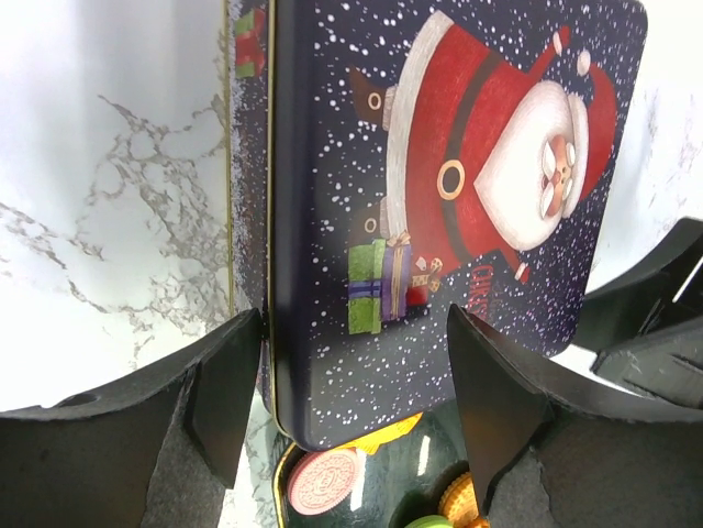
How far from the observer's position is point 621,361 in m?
0.200

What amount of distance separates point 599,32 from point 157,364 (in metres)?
0.197

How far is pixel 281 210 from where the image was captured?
0.393ft

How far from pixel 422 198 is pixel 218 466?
0.312 ft

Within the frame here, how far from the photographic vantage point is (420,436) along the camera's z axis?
0.286m

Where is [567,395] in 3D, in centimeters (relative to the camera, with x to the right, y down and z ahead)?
(3.8, 2.3, 7.7)

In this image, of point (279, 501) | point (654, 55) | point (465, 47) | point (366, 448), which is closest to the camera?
point (465, 47)

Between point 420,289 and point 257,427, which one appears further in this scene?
point 257,427

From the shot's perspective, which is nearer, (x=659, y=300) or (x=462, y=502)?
(x=659, y=300)

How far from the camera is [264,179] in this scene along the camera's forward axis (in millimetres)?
123

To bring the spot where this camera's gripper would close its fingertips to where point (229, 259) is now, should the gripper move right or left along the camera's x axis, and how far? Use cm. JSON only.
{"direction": "left", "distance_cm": 5.3}

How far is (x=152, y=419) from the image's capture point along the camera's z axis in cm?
7.0

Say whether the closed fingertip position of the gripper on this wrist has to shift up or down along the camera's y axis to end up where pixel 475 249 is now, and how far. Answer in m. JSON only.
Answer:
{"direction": "up", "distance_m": 0.025}

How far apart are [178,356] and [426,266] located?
0.083 meters

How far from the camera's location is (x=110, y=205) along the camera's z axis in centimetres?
15.2

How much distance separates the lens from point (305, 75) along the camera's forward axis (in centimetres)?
10.6

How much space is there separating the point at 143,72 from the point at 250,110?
50 mm

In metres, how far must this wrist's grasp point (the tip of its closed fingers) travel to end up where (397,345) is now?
0.018

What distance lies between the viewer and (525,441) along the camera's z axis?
0.270 ft

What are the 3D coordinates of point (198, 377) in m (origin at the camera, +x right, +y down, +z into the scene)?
(-0.034, 0.024, 0.090)

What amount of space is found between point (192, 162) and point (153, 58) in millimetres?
36

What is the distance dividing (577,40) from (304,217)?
131mm

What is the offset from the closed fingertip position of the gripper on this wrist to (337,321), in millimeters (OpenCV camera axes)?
(-5, -1, -17)

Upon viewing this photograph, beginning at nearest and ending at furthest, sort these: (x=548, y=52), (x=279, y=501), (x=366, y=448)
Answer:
(x=548, y=52), (x=279, y=501), (x=366, y=448)

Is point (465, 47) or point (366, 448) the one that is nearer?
point (465, 47)

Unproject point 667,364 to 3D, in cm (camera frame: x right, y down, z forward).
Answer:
(14.7, 4.7, 20.2)

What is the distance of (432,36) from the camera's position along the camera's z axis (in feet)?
0.400
